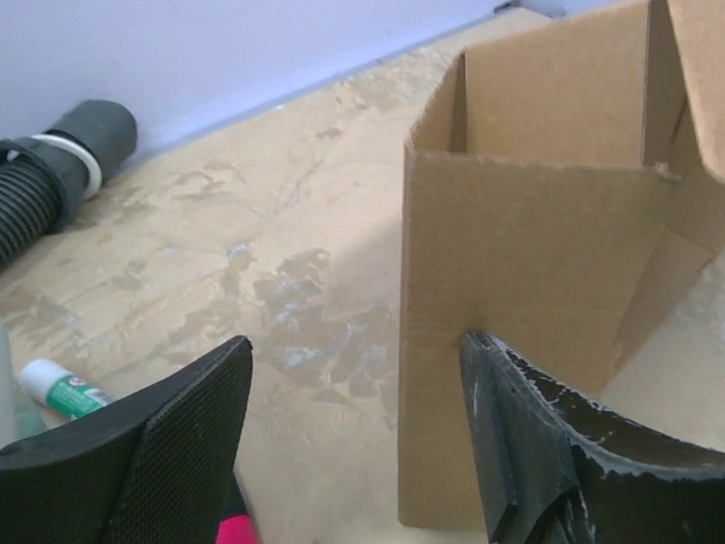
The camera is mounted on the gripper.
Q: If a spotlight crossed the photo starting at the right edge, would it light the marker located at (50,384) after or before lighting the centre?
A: after
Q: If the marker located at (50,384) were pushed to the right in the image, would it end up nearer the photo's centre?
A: yes
